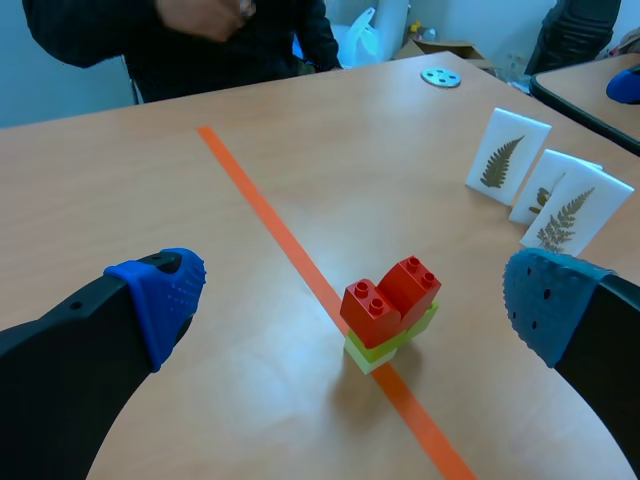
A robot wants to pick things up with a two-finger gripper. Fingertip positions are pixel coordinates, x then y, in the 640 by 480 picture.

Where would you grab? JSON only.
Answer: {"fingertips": [[375, 263], [424, 345]]}

